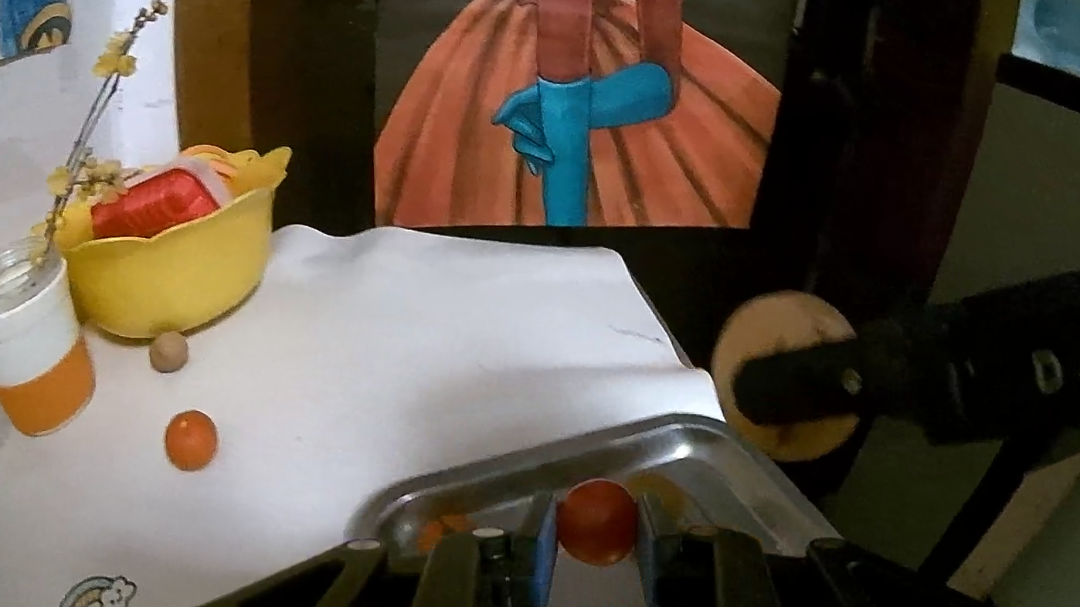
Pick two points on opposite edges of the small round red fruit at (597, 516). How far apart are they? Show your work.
True span ~ 2.2 cm
Opposite edges: (597, 479), (597, 566)
Apparent span = 566 - 479 = 87 px
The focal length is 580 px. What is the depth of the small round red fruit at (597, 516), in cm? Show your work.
Distance = focal length * true span / apparent span = 580 * 2.2 / 87 = 14.7 cm
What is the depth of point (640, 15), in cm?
66.7
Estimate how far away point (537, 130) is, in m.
0.727
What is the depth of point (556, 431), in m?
0.317
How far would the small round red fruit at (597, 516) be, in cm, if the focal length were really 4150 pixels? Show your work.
Distance = focal length * true span / apparent span = 4150 * 2.2 / 87 = 104.9 cm
